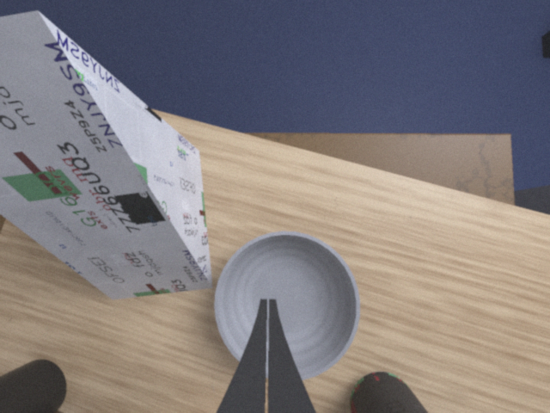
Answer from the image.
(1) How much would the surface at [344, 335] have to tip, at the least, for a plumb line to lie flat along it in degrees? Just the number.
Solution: 33
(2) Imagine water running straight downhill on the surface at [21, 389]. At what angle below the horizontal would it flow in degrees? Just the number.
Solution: 89
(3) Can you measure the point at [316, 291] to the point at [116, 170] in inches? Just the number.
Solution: 6.9
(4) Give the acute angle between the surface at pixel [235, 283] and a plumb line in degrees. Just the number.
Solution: 46
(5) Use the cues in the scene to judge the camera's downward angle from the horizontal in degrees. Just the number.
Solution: 84
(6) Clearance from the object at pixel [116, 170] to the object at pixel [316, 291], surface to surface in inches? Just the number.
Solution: 0.6
